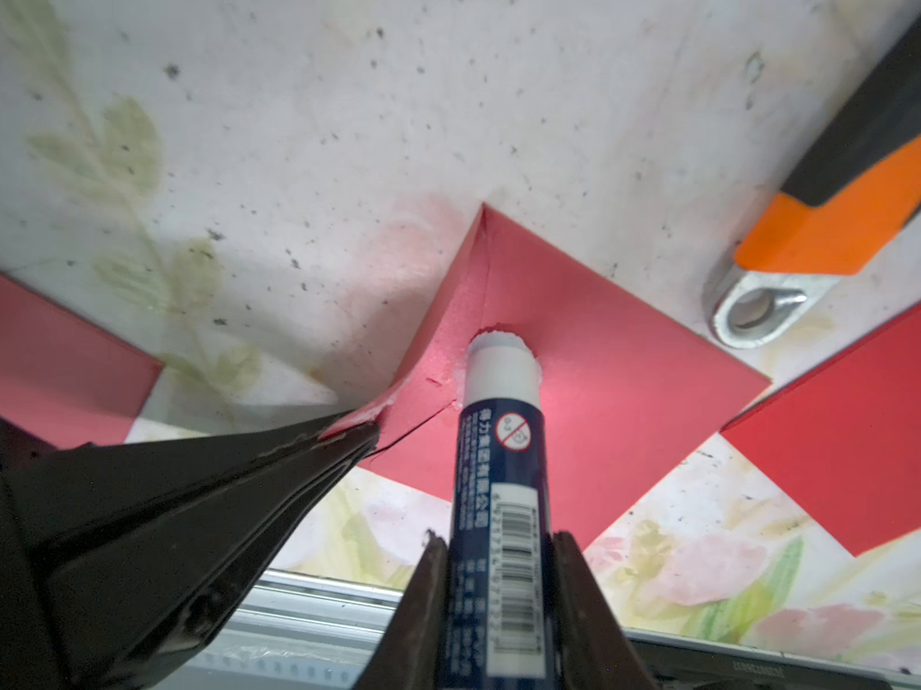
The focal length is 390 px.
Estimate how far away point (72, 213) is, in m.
0.109
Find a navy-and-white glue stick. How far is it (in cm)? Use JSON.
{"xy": [501, 636], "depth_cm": 7.1}
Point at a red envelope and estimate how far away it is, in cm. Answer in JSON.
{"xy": [643, 389], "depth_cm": 13.3}
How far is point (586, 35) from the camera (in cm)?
8.3
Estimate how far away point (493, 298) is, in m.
0.117
